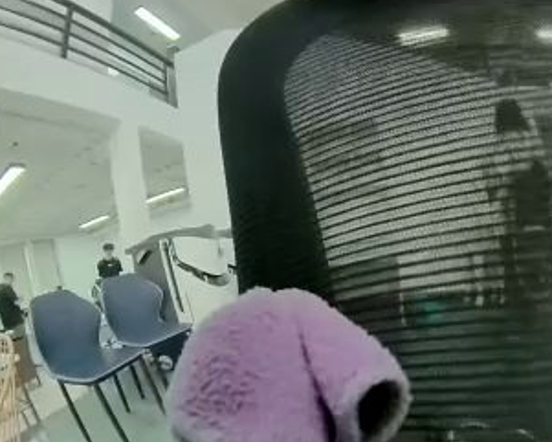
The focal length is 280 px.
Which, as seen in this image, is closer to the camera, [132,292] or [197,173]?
[132,292]

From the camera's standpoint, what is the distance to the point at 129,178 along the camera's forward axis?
9.154 feet

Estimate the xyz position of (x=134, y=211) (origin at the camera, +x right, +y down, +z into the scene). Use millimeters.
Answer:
(-1429, -138, 2775)

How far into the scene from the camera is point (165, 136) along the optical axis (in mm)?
3334

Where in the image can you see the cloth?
(276, 397)

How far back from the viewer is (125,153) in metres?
2.780

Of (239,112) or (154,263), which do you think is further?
(154,263)

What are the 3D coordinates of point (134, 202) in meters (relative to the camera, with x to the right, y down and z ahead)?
(-1.431, -0.230, 2.789)

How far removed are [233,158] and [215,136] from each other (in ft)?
10.961

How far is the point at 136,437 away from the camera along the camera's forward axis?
3.652ft

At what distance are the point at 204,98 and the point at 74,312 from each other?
2.842 metres

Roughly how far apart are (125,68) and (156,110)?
0.720 meters

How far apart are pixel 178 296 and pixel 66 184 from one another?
3.622m

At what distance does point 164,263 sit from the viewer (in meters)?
2.037

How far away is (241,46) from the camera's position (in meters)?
0.200

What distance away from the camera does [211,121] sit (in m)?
3.340

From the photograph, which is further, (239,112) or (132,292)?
(132,292)

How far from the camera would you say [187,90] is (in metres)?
3.511
